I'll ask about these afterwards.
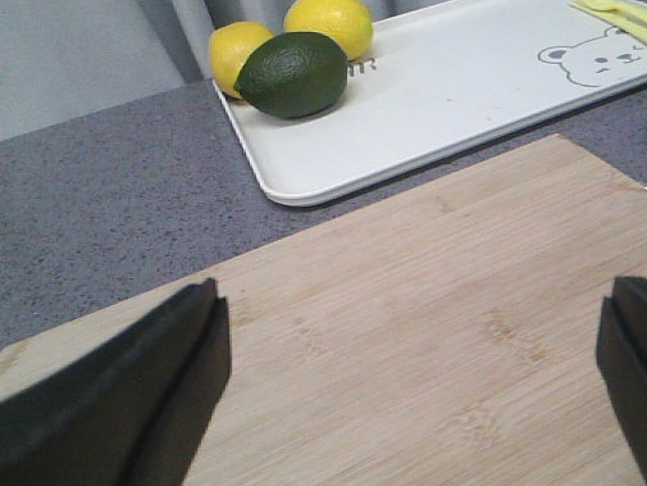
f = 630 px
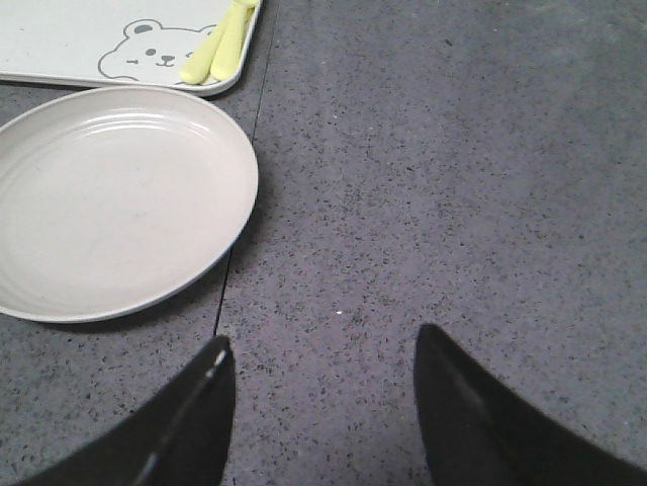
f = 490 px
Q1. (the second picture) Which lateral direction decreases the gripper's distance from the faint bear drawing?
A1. left

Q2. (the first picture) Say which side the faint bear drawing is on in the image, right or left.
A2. right

